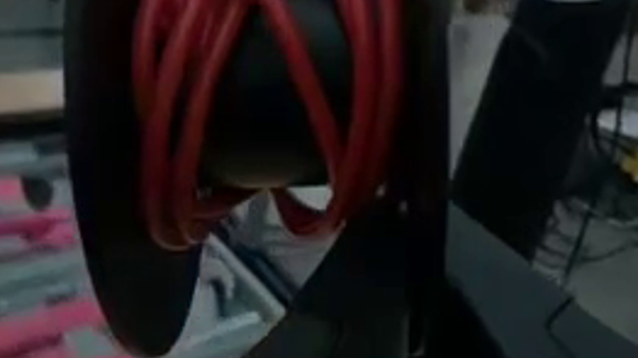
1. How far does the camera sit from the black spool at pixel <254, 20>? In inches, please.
4.3in from the camera.
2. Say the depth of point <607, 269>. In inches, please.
That's 86.2in.
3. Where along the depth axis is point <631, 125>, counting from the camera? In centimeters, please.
Depth: 245.5cm.
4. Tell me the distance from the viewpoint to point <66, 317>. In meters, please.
Maybe 0.517m.
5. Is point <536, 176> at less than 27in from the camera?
No
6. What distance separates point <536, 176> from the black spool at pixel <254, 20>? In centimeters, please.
approx 93.5cm
